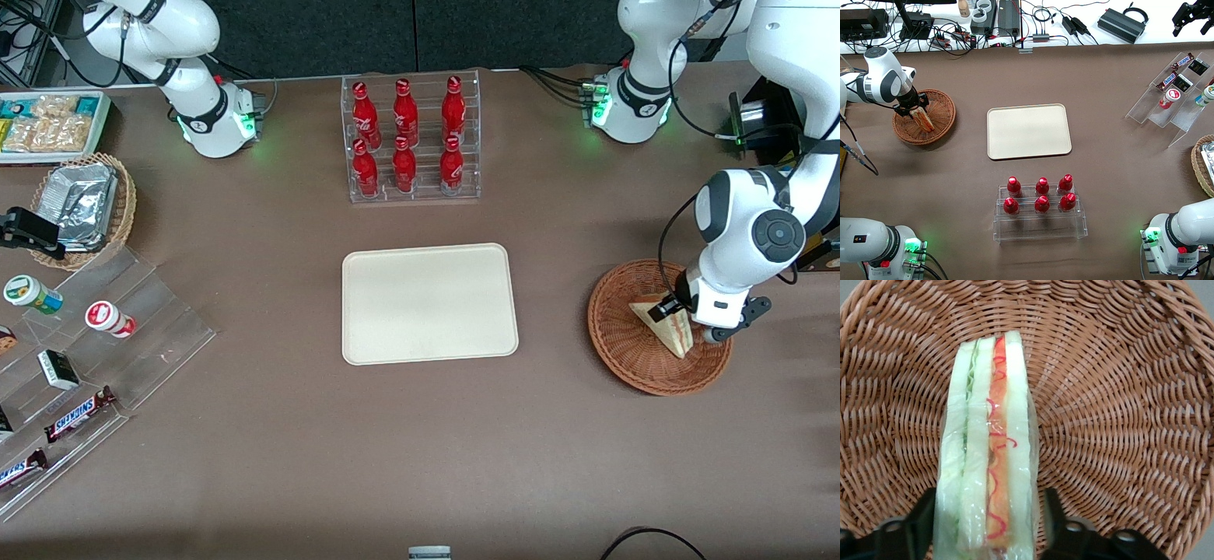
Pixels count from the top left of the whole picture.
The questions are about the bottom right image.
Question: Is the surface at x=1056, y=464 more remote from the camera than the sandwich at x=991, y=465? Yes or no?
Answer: yes

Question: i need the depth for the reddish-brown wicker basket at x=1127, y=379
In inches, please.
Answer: The camera is 8.8 inches from the reddish-brown wicker basket at x=1127, y=379.

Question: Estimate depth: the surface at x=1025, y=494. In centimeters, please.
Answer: The depth is 14.2 centimeters.

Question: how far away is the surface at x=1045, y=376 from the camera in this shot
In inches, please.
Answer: 8.7 inches.

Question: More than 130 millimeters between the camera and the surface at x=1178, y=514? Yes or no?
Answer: yes

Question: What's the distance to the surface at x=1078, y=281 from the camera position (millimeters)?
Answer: It's roughly 190 millimeters from the lens.

